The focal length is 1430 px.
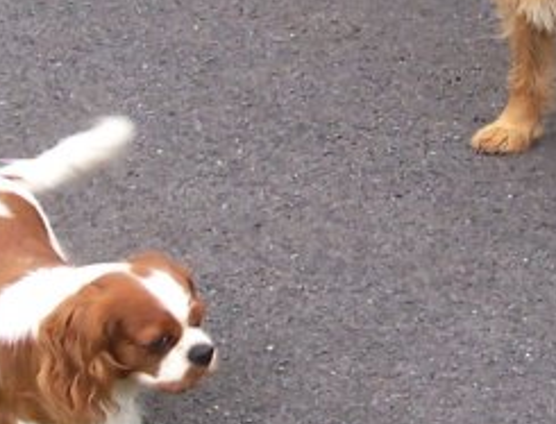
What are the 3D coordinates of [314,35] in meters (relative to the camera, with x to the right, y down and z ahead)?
(0.15, -0.71, 5.69)

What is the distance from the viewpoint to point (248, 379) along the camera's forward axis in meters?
4.00

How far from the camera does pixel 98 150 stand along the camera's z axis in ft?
12.7

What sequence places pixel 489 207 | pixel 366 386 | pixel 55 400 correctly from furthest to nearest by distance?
pixel 489 207, pixel 366 386, pixel 55 400

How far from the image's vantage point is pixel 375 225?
4.61 metres

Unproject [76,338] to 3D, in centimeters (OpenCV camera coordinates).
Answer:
(-43, 27, 307)

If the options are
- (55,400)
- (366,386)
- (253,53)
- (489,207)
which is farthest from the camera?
(253,53)

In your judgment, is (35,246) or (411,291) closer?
(35,246)

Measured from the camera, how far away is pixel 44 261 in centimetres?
349

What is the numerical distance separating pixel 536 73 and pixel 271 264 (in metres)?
1.23

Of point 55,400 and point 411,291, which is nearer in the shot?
point 55,400

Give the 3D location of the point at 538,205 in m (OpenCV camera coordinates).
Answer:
(0.86, -0.02, 4.75)

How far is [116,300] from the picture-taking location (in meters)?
3.05

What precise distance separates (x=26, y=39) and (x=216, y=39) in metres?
0.76

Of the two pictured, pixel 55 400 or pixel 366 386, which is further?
pixel 366 386

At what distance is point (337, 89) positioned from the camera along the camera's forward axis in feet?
17.5

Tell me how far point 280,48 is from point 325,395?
6.62ft

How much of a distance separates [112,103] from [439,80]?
1.23 metres

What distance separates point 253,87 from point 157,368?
2393 mm

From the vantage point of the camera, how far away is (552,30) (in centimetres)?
478

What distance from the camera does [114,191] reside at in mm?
4739

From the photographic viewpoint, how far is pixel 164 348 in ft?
10.1

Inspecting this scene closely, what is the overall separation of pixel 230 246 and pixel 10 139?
0.99 m
